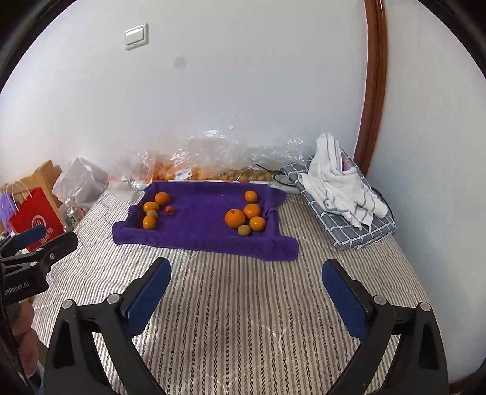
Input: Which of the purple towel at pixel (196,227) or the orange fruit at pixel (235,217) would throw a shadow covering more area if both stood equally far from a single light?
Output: the purple towel
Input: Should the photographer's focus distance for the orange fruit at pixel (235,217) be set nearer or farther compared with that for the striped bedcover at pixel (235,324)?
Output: farther
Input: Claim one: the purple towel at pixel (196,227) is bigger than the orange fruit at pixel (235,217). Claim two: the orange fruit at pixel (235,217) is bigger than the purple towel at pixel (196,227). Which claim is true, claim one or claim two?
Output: claim one
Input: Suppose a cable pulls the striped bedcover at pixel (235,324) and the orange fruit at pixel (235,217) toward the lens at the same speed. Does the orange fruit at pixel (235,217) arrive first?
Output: no
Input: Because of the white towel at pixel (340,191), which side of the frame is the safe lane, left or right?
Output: left
